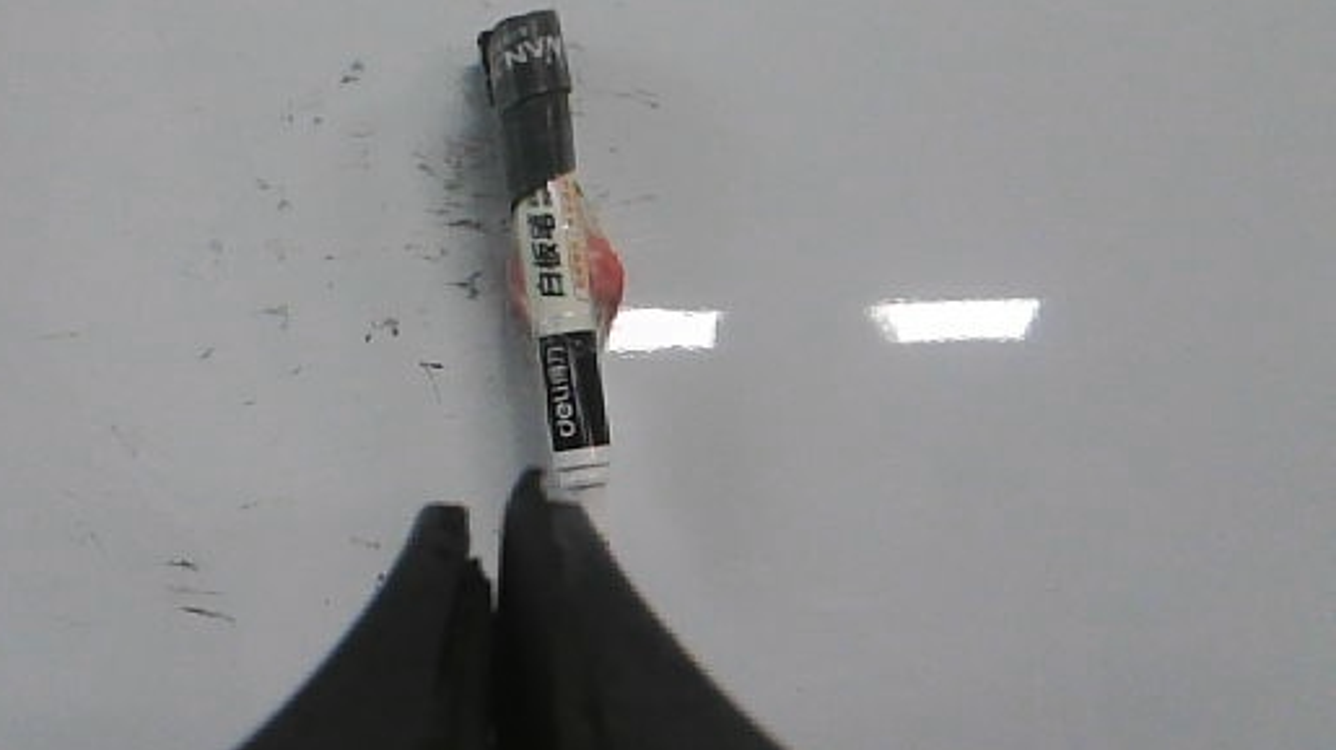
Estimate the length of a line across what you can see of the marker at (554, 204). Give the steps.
Physical size ~ 11.4 cm
Edges: (517, 15), (606, 471)
Apparent size = sqrt((606 - 517)**2 + (471 - 15)**2) = 465 px
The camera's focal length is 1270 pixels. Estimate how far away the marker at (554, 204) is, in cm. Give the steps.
Distance = focal length * physical size / apparent size = 1270 * 11.4 / 465 = 31.1 cm
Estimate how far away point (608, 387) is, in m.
0.330
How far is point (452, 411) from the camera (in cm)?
33.0
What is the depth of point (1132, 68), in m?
0.335
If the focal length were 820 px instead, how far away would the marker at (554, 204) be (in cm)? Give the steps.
Distance = focal length * physical size / apparent size = 820 * 11.4 / 465 = 20.1 cm
